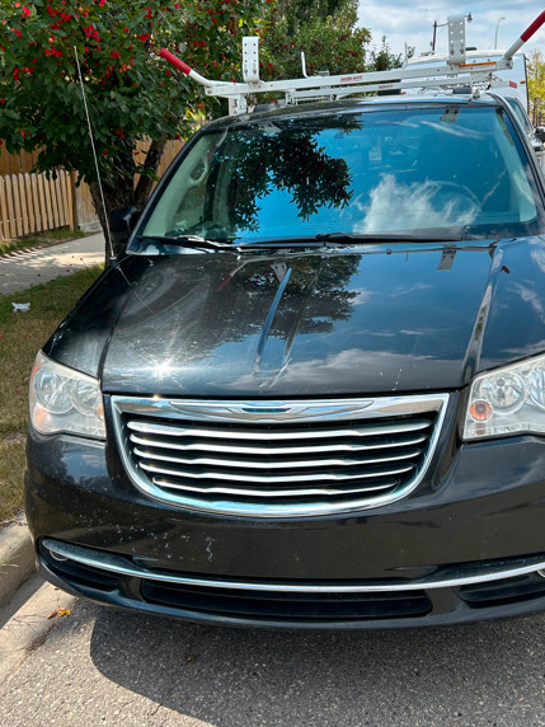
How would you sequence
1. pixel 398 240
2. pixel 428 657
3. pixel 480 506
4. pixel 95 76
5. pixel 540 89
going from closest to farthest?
pixel 480 506 → pixel 428 657 → pixel 398 240 → pixel 95 76 → pixel 540 89

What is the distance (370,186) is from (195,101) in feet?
9.86

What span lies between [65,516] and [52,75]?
351 centimetres

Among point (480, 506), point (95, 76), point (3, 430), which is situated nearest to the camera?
point (480, 506)

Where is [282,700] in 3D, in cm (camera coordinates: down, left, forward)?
(105, -3, 259)

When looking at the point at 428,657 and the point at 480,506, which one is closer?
the point at 480,506

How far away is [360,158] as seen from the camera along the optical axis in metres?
3.69

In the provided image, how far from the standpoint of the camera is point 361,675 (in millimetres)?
2670

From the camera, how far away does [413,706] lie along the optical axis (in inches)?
99.2

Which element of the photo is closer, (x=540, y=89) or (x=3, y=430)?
(x=3, y=430)

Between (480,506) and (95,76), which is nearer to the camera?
(480,506)

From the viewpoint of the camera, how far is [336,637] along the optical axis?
2863mm

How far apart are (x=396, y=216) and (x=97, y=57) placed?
9.92 ft

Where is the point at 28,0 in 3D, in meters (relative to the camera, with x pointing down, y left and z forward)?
(-2.16, 1.46, 4.72)

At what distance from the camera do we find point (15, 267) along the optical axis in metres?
9.88

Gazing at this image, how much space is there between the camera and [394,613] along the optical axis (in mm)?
2348

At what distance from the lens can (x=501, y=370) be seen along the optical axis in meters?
2.34

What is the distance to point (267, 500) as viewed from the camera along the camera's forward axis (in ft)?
7.58

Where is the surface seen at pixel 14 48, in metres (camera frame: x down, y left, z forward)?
(-1.94, 1.59, 4.90)

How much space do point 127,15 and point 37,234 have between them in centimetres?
761

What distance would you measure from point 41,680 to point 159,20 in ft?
14.1

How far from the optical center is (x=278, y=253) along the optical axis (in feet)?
10.7

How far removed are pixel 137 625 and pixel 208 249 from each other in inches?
59.7
